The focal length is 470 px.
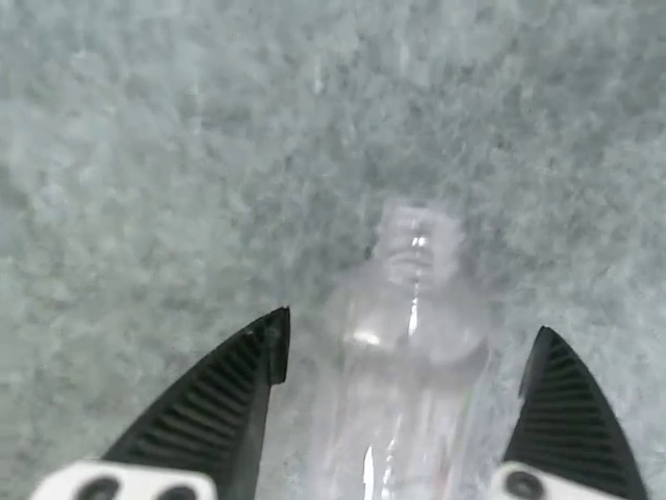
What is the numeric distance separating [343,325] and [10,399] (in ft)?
0.336

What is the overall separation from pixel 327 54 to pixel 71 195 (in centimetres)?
7.3

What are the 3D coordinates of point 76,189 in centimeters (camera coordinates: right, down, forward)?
(-6.7, -1.6, 11.9)

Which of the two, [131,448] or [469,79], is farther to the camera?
[469,79]

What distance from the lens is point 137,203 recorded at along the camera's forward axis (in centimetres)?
12.1

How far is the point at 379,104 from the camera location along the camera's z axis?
11.5 centimetres

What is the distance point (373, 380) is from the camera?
0.473 feet

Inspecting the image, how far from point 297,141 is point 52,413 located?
111 mm

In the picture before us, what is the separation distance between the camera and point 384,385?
0.145 metres

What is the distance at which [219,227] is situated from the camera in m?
0.124

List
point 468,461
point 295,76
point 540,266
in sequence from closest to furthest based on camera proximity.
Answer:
point 295,76
point 540,266
point 468,461

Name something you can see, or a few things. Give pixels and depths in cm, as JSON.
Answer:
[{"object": "bottle", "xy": [416, 250], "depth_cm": 12.9}]

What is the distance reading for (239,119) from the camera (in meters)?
0.115

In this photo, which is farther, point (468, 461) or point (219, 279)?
point (468, 461)

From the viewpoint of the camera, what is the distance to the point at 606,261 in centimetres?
13.3

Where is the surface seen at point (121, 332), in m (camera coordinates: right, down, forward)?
(-0.063, 0.023, 0.134)

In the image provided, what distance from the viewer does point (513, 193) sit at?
0.125 m

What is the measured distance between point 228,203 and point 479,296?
0.075 m
